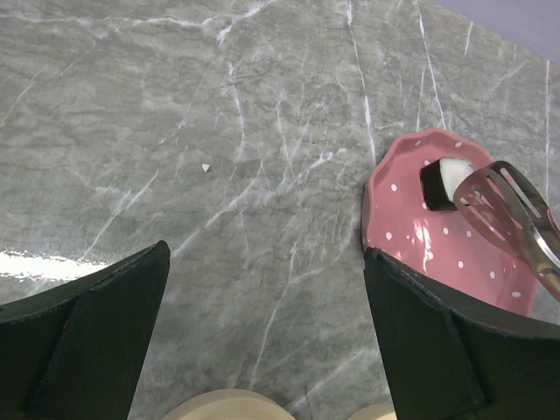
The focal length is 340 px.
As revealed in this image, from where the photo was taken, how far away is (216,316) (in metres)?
0.22

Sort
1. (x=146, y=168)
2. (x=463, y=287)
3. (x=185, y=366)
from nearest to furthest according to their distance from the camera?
(x=185, y=366) → (x=146, y=168) → (x=463, y=287)

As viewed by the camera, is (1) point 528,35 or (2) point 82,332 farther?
(1) point 528,35

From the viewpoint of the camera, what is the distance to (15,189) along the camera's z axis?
0.642 feet

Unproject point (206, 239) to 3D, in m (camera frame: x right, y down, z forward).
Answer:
(-0.048, 0.018, 0.231)

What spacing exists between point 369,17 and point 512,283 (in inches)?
11.77

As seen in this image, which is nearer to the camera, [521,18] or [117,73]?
[117,73]

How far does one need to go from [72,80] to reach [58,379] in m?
0.21

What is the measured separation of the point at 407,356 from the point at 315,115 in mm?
232

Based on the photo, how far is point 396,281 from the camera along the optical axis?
0.11 m

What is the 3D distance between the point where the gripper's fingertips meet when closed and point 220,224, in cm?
9.5

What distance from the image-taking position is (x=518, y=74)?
0.44 m

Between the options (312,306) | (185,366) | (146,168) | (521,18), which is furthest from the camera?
(521,18)

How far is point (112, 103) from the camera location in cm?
22.9

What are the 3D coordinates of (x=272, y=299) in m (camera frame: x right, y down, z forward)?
(-0.004, 0.061, 0.238)

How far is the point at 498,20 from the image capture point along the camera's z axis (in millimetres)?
430

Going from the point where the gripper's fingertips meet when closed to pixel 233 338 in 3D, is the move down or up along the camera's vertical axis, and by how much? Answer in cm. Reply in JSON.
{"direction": "down", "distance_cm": 6.4}

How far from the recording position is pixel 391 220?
11.20 inches

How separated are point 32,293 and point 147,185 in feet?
0.29

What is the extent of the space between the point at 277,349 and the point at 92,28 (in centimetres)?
25.7

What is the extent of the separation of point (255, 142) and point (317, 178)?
5.8 cm

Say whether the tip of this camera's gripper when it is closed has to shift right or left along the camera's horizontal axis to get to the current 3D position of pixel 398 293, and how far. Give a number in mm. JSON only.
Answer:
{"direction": "right", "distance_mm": 43}

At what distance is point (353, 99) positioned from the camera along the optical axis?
31.5 cm

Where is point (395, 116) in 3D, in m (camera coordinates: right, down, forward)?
(0.113, -0.093, 0.331)

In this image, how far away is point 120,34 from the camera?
24.4 centimetres

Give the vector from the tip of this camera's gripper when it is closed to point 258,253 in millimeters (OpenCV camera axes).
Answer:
(-8, 11, 94)

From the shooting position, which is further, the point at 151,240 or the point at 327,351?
the point at 327,351
